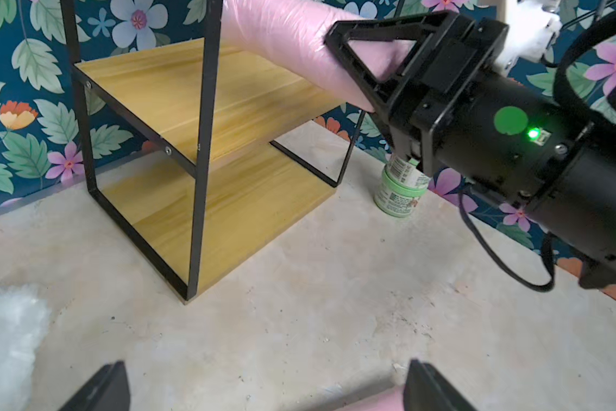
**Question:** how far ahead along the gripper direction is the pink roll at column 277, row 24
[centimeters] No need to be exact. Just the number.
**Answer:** 19

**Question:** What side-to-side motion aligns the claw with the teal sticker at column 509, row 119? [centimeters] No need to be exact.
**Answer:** 11 to the right

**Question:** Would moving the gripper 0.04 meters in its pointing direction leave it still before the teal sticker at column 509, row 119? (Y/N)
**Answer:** Y

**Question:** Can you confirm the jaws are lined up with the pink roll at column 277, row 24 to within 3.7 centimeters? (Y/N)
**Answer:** N

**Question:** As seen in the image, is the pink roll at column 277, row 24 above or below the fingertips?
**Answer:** above

